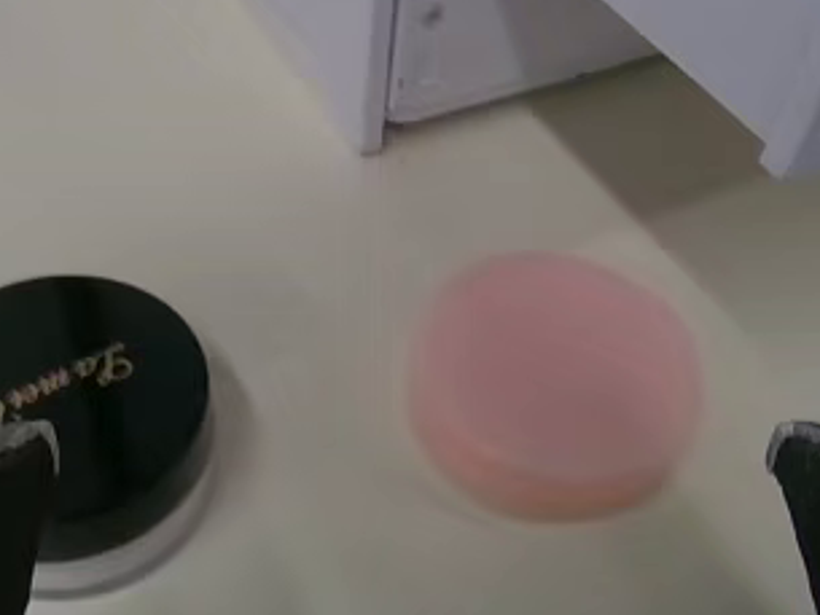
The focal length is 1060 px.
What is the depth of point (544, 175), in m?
0.257
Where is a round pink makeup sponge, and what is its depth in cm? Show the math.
Location: (552, 380)
Edges: (410, 388), (700, 388)
Apparent span = 700 - 410 = 290 px
Physical span ≈ 5.9 cm
Depth = focal length × physical span / apparent span = 1060 × 5.9 / 290 = 21.6 cm
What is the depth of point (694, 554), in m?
0.192
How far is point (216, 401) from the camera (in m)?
0.214
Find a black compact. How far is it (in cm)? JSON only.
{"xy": [92, 358], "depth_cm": 18.6}
